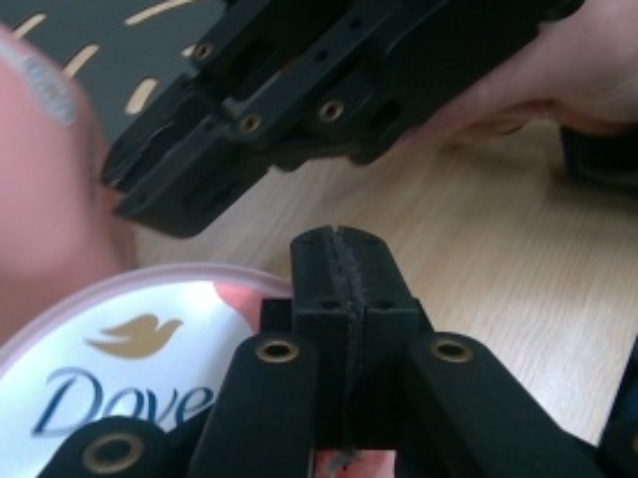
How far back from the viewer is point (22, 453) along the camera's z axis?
0.075 metres

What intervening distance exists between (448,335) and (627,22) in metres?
0.101

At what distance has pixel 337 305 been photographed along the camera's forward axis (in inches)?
3.25

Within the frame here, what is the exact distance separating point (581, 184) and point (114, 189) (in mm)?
193

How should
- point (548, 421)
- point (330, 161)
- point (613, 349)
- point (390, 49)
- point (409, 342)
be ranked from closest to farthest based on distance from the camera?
point (548, 421) → point (409, 342) → point (390, 49) → point (613, 349) → point (330, 161)

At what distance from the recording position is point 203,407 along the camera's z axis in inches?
3.25

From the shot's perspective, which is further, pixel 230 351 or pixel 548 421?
pixel 230 351

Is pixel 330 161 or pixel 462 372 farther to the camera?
pixel 330 161

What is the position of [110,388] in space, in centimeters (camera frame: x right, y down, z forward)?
(-3.5, 2.5, 8.2)

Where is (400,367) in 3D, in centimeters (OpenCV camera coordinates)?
(1.2, 2.0, 7.6)

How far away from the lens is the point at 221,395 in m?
0.063

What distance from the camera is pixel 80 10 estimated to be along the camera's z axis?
0.868 ft

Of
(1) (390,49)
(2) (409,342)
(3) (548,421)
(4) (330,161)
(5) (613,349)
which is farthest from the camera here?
(4) (330,161)

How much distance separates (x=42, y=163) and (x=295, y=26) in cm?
8.0

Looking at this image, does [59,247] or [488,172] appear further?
[488,172]

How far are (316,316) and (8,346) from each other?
2.13 inches

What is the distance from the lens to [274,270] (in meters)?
0.193

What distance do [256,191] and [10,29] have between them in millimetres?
166

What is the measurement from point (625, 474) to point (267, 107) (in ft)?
0.319

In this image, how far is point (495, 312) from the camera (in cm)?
19.2

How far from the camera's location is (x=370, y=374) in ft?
0.267

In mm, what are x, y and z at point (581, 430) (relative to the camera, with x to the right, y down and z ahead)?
(87, 64, 171)

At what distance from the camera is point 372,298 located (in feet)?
0.273
